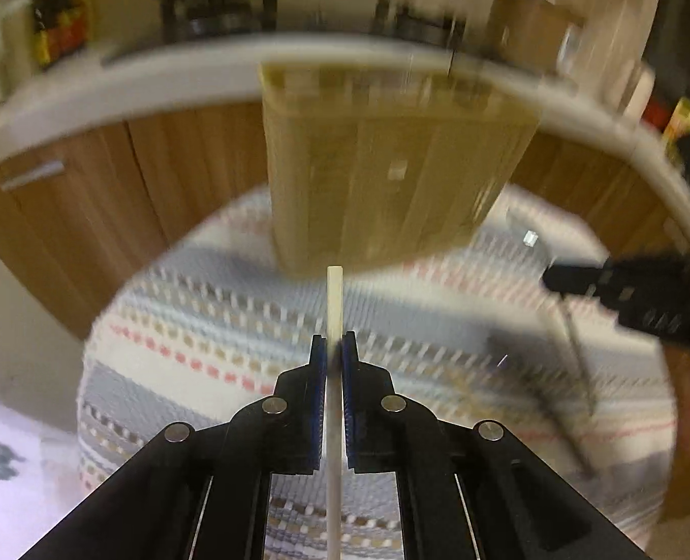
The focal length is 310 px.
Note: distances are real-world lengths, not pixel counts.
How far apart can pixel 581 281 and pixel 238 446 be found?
0.661ft

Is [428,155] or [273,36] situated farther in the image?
[273,36]

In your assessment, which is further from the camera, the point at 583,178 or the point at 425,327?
the point at 583,178

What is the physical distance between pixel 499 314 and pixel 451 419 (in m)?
0.103

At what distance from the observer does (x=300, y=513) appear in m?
0.148

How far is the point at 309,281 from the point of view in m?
0.232

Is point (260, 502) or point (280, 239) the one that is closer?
point (260, 502)

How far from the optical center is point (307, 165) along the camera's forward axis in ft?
0.468

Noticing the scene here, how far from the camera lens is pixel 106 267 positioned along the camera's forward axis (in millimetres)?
439

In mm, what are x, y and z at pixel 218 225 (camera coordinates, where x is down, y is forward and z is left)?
(-47, 256, 111)

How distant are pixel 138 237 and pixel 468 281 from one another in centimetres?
46.5

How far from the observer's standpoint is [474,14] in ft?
2.185

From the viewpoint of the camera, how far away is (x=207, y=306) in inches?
8.43

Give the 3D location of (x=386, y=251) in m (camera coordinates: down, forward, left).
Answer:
(-0.021, 0.227, -0.031)

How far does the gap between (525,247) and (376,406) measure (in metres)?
0.291

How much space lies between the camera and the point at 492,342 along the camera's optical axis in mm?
228

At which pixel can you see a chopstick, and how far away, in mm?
(335, 299), 136 mm

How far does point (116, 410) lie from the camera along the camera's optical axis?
0.522 feet
